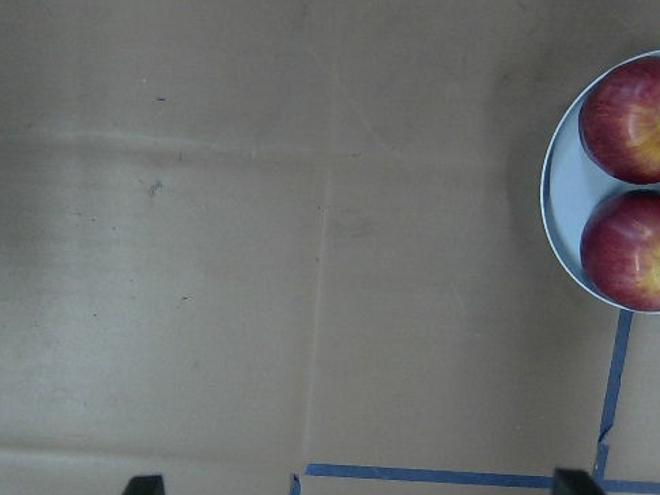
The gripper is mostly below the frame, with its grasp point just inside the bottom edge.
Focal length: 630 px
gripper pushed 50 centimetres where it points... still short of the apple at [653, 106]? no
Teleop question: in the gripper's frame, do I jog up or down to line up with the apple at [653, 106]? up
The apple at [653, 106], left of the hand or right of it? right
